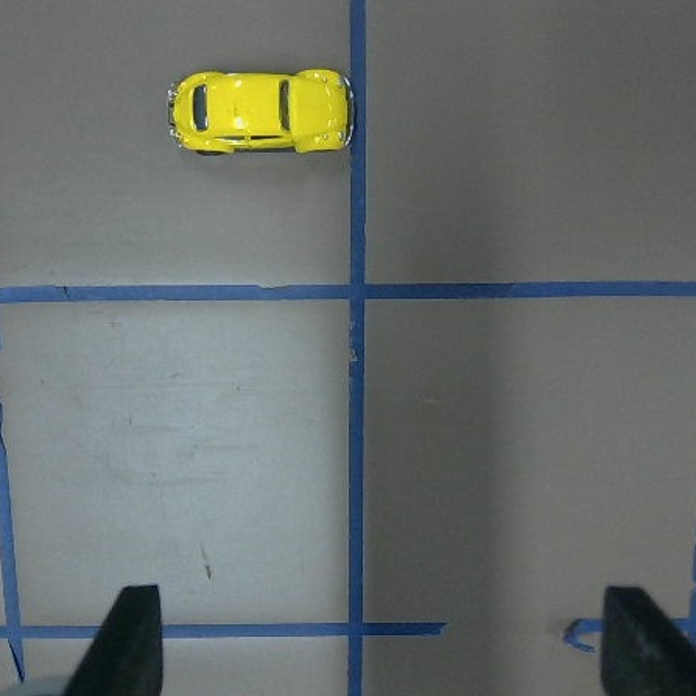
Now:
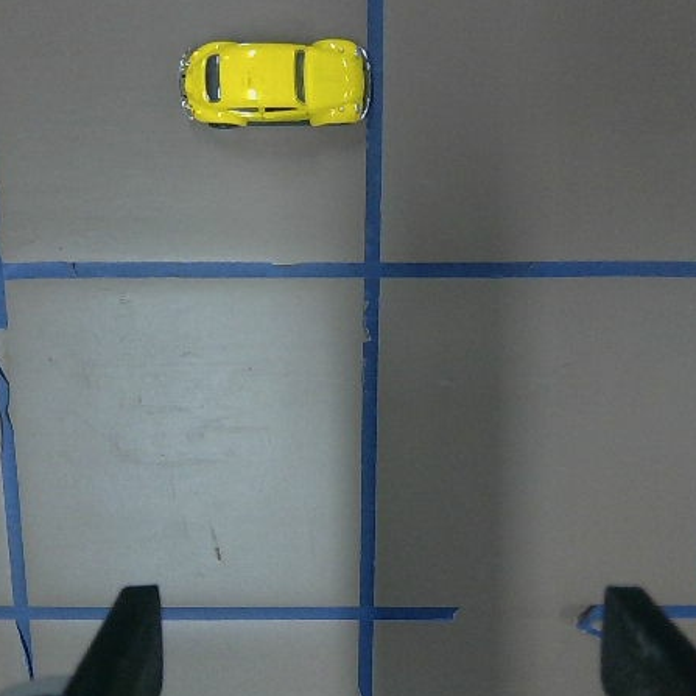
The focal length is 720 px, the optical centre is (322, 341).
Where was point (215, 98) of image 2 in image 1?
[203, 127]
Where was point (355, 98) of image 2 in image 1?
[339, 126]
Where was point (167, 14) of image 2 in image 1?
[155, 46]
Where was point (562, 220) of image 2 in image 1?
[542, 242]
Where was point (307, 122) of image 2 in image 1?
[292, 149]
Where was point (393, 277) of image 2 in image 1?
[378, 299]
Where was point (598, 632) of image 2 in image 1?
[585, 644]
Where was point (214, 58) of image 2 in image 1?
[201, 88]
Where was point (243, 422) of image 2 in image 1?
[232, 442]
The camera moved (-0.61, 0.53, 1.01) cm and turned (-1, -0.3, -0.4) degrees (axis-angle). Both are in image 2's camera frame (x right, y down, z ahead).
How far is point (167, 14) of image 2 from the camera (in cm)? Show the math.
Same point in image 1: (155, 46)
Lens distortion: small
Corrected for the turn = (155, 46) rotated by (1, 0.3, 0.4) degrees = (160, 30)
Shift in y = 30 - 14 = 16 px
Pixels from centre = 30 - 341 = -311 px
Depth = (focal length * move down - pixels from centre * move ahead) / shift = (720 * 0.53 - (-311) * 1.01) / 16 = (381.6 - (-314.11)) / 16 = 695.71 / 16 = 43.5 cm
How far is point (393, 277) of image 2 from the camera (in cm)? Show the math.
Same point in image 1: (378, 299)
Lens distortion: small
Corrected for the turn = (378, 299) rotated by (1, 0.3, 0.4) degrees = (382, 287)
Shift in x = 382 - 393 = -11 px
Pixels from centre = 382 - 322 = 60 px
Depth = (focal length * move right - pixels from centre * move ahead) / shift = (720 * (-0.61) - 60 * 1.01) / (-11) = (-439.2 - 60.6) / (-11) = -499.8 / (-11) = 45.4 cm
